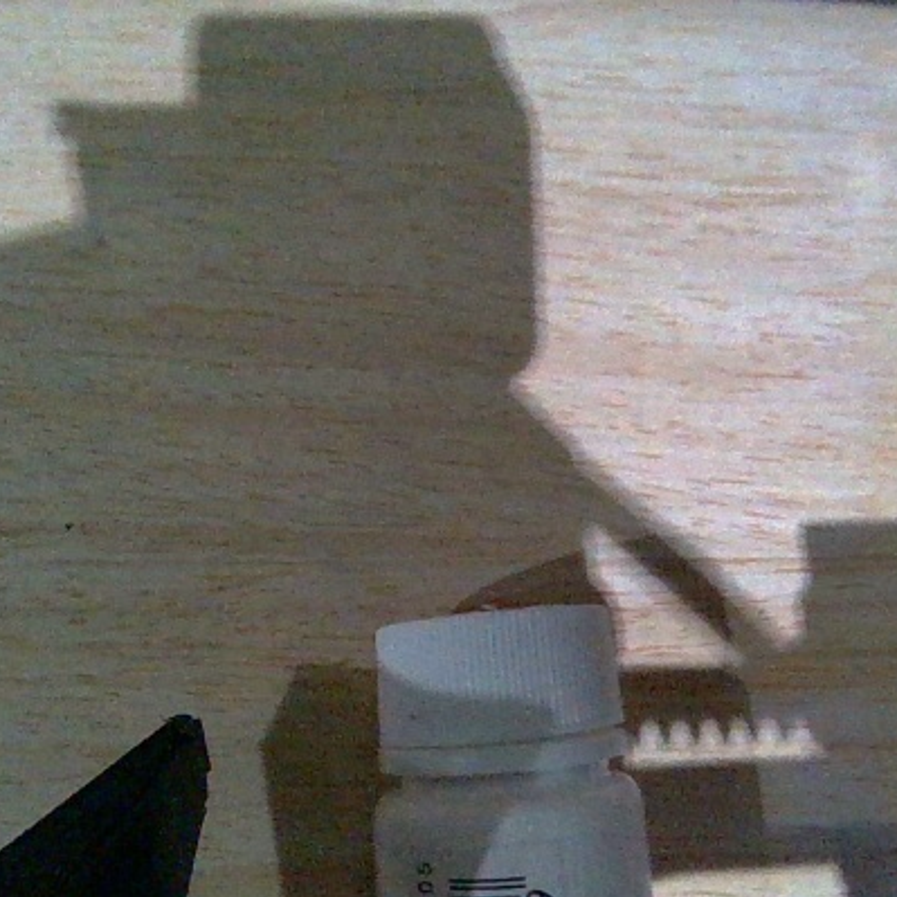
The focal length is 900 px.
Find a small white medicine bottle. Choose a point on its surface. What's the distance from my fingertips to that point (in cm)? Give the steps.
Where the fingertips would meet: pixel (563, 751), depth ≈ 10.0 cm
Small white medicine bottle: pixel (515, 882), depth ≈ 8.3 cm
Forward = object depth − fingertip depth = 8.3 − 10.0 = -1.7 cm
Right of the fingertips ≈ -0.6 cm
Down from the fingertips ≈ 0.8 cm
Distance = √(forward² + right² + down²) = √((-1.7)² + (-0.6)² + 0.8²) = 2.0 cm
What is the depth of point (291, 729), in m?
0.11
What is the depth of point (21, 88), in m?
0.12
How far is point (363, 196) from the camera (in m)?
0.12
